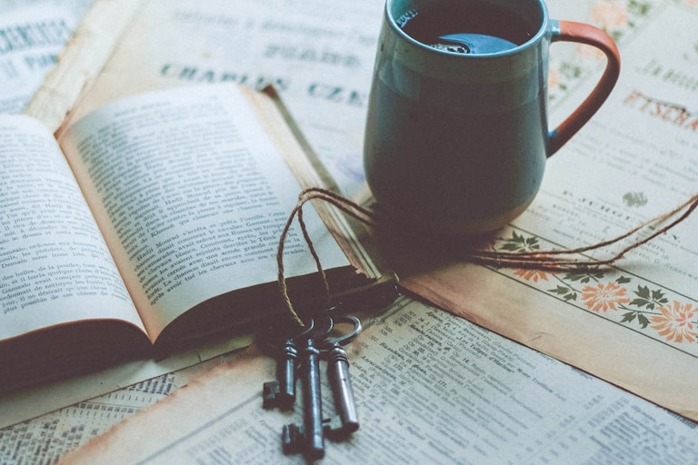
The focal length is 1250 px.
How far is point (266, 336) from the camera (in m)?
0.572
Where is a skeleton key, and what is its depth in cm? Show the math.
Pixel: (311, 399)
Opposite edges: (307, 460), (318, 319)
Span in pixels = sqrt((318 - 307)^2 + (460 - 319)^2) = 141 px
True span ≈ 6.1 cm
Depth = focal length * true span / span in pixels = 1250 * 6.1 / 141 = 54.1 cm
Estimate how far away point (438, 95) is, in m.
0.535
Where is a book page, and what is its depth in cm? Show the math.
Pixel: (189, 196)
Opposite edges: (94, 112), (290, 275)
Span in pixels = sqrt((290 - 94)^2 + (275 - 112)^2) = 255 px
True span ≈ 12.2 cm
Depth = focal length * true span / span in pixels = 1250 * 12.2 / 255 = 59.8 cm
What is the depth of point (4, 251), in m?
0.557
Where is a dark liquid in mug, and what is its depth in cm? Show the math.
Pixel: (466, 26)
Opposite edges: (395, 21), (533, 32)
Span in pixels = sqrt((533 - 395)^2 + (32 - 21)^2) = 138 px
True span ≈ 6.2 cm
Depth = focal length * true span / span in pixels = 1250 * 6.2 / 138 = 56.2 cm
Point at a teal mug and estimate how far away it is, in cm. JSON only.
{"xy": [467, 102], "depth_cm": 53.3}
